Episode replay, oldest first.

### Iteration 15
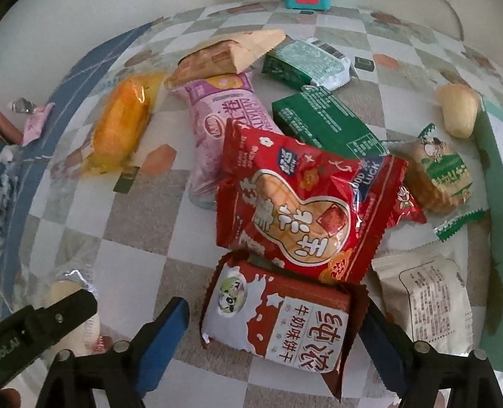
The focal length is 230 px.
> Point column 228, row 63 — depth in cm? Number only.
14.3
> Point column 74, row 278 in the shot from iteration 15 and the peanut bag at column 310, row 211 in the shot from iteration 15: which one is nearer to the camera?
peanut bag at column 310, row 211 in the shot from iteration 15

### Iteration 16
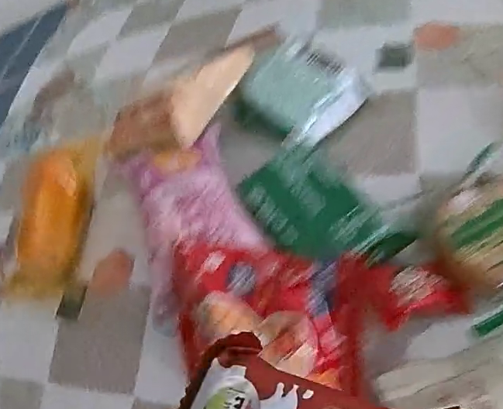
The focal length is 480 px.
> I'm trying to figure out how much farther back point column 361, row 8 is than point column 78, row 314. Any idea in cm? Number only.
5.5
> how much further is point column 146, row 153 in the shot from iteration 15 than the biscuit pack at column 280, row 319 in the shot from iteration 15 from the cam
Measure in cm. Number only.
8.6
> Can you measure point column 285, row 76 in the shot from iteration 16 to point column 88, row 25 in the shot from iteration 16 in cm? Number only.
31.8
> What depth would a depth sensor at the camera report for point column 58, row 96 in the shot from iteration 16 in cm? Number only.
41.1
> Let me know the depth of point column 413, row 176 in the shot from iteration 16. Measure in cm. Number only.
22.9
